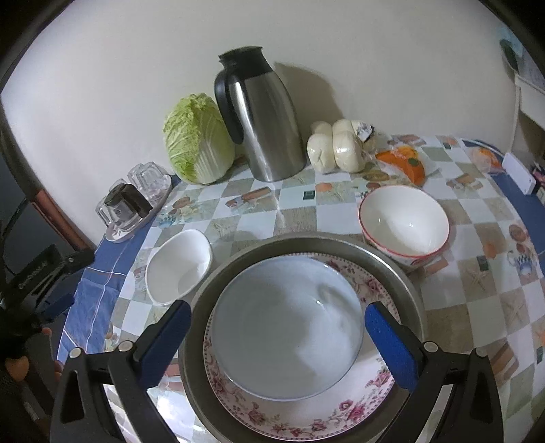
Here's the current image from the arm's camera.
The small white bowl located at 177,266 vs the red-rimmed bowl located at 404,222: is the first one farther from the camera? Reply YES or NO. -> YES
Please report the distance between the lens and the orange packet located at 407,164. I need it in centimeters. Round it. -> 30 cm
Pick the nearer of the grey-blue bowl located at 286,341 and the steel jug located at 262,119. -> the grey-blue bowl
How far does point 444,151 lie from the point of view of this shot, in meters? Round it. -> 0.34 m
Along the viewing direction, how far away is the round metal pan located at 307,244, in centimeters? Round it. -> 22 cm
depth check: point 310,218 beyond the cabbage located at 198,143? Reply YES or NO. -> NO
